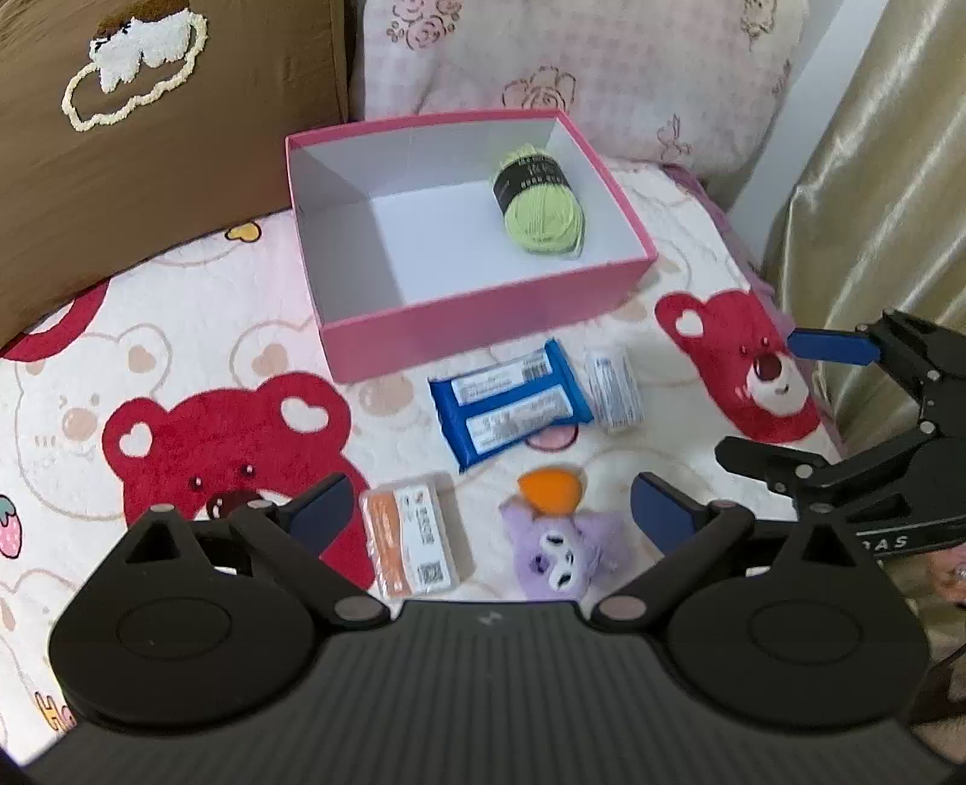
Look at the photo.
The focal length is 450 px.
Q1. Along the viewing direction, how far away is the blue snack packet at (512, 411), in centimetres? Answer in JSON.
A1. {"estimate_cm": 39.1}

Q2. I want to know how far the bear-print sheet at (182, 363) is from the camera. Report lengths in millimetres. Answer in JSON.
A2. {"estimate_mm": 353}

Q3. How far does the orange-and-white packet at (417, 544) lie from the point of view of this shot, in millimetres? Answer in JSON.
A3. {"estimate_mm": 318}

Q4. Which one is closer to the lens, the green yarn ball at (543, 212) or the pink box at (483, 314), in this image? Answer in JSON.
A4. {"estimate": "pink box"}

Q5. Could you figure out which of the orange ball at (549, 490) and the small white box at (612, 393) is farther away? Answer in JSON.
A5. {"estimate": "small white box"}

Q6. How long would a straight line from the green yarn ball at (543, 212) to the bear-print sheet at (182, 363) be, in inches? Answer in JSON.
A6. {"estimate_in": 14.9}

